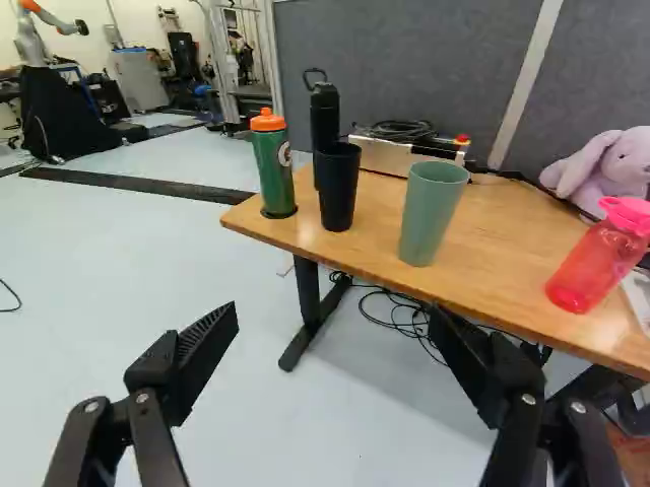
how far away is the green cup at pixel 437,183 from the camera in this shot
33.4 centimetres
Depth estimate for the pink bottle, please.
29.8 centimetres
Verify: width of the green cup at pixel 437,183 > 5 centimetres?
yes
Quick one: is the black cup at pixel 337,161 under 10 centimetres wide?
yes
